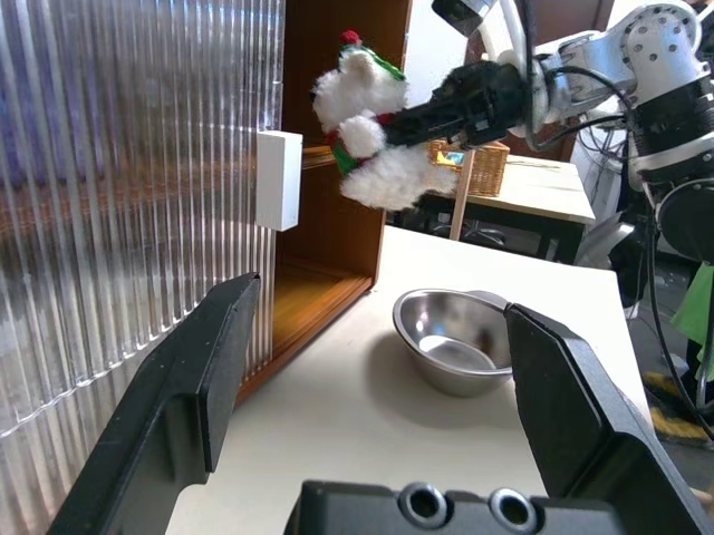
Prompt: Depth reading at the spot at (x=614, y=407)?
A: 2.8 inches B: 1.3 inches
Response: A

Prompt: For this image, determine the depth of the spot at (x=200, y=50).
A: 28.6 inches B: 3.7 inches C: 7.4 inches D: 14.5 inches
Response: C

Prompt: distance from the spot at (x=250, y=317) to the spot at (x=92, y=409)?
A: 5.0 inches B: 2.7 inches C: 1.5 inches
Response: A

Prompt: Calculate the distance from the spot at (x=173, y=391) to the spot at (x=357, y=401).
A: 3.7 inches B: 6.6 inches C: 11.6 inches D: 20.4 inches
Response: C

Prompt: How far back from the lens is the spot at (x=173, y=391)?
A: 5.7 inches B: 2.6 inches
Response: B

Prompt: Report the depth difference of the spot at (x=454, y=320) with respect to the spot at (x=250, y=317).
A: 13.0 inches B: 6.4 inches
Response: A

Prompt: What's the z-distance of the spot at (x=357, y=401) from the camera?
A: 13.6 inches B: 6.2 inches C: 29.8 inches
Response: A

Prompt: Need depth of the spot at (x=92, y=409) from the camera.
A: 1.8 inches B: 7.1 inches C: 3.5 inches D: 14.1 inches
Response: B

